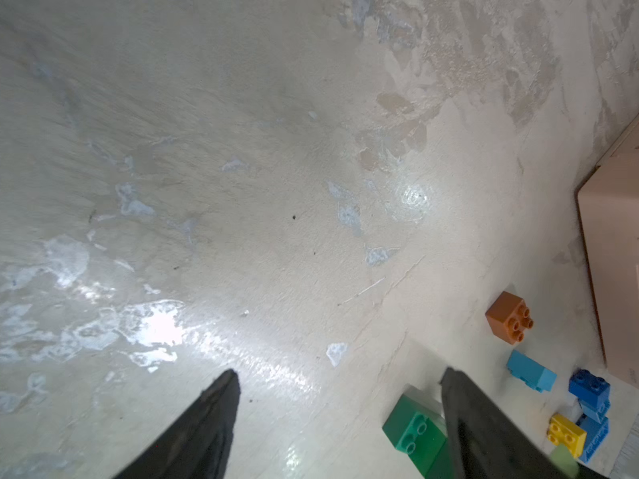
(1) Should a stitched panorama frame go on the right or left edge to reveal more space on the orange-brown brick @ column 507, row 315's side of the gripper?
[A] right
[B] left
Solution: [A] right
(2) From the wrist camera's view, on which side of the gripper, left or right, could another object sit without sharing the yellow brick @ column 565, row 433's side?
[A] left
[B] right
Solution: [A] left
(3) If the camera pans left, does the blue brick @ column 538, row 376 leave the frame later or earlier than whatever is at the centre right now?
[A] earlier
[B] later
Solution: [A] earlier
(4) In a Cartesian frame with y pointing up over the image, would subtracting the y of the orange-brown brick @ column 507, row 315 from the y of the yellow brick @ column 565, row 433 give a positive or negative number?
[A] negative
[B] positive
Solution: [A] negative
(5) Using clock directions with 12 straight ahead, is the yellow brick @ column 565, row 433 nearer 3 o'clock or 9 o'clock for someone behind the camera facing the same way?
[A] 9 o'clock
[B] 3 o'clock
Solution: [B] 3 o'clock
